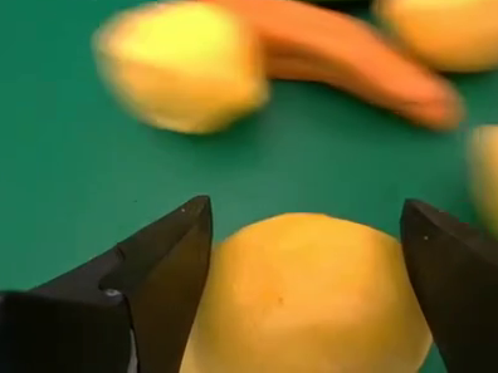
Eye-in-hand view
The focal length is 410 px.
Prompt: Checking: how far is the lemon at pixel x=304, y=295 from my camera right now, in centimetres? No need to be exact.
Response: 9 centimeters.

